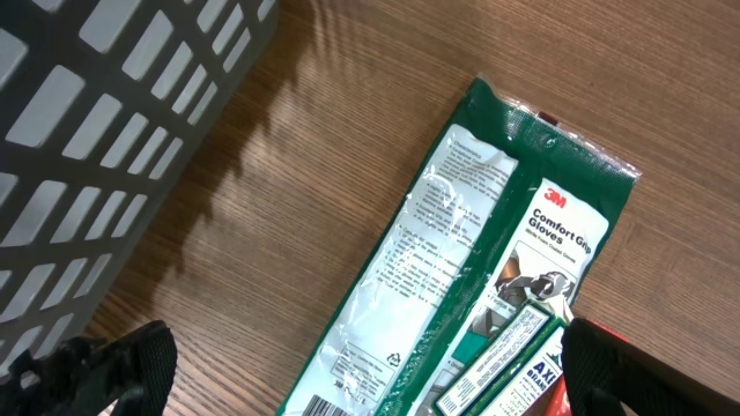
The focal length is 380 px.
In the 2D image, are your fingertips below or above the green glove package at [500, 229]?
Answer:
Below.
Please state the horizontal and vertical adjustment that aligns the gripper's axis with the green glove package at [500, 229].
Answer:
Right by 8.2 centimeters; down by 4.5 centimeters.
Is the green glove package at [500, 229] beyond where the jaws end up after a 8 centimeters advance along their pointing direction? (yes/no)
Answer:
Yes.
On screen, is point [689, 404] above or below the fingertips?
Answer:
Below.
